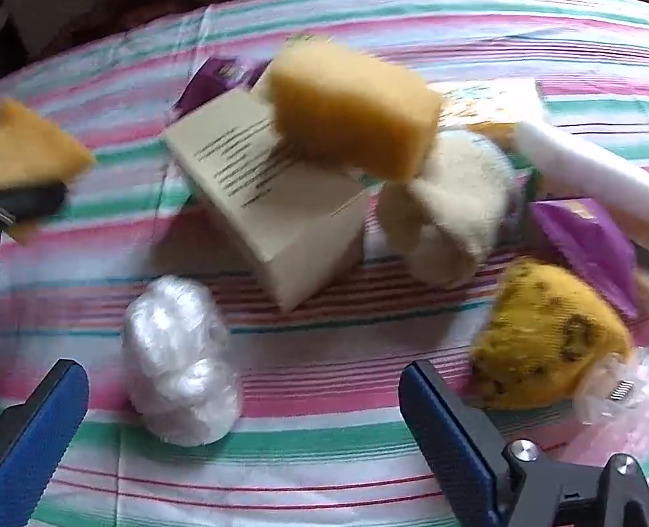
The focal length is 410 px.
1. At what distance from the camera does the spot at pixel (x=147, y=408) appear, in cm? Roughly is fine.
14 centimetres
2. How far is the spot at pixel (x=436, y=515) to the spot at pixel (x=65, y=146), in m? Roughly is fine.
0.23 metres
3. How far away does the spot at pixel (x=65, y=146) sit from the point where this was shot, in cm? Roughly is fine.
16 centimetres
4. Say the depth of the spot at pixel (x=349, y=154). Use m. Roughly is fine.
0.16 metres
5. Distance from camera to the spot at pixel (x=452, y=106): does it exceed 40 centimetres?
no
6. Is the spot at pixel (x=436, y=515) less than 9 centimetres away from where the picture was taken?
no
